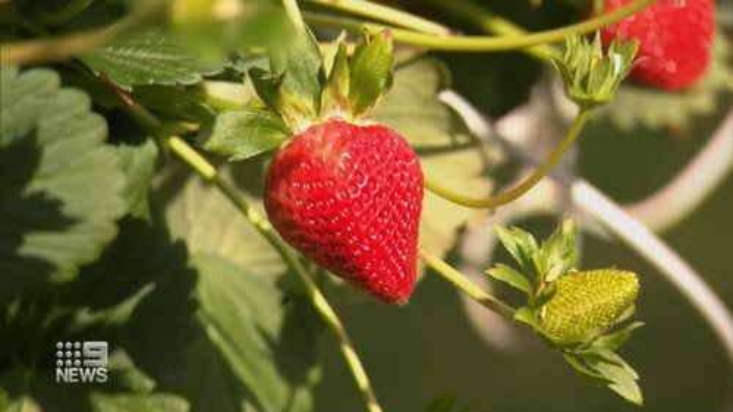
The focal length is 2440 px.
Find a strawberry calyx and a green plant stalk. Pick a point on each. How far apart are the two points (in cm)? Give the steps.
Strawberry calyx: pixel (594, 69), depth ~ 58.2 cm
Green plant stalk: pixel (527, 182), depth ~ 58.3 cm
Gap in the image plane ~ 3.1 cm
Depth gap = 58.3 - 58.2 = 0.1 cm
Straight-line distance = sqrt(gap in the image plane**2 + depth gap**2) = sqrt(3.1**2 + 0.1**2) = 3.1 cm
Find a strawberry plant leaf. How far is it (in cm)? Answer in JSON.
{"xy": [436, 148], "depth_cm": 69.0}
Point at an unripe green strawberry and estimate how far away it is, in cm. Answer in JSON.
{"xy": [588, 302], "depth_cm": 56.4}
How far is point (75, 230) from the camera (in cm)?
56.1
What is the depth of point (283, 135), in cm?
57.8
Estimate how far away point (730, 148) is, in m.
0.921
